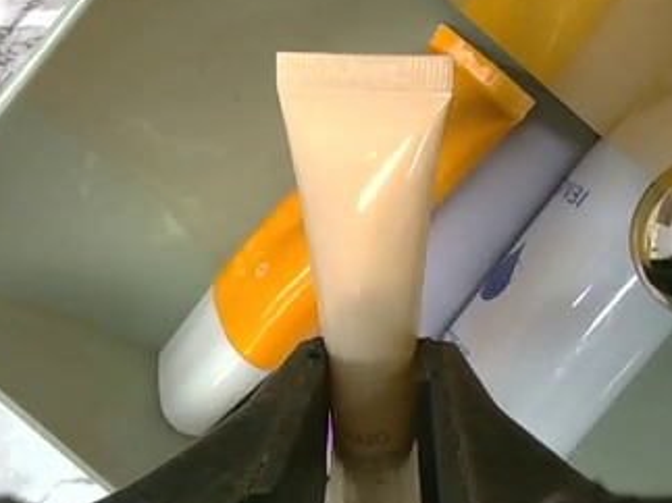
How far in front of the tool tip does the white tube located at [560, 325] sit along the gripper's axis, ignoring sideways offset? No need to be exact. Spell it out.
three centimetres
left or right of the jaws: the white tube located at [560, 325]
right
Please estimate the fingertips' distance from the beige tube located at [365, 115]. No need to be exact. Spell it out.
five centimetres
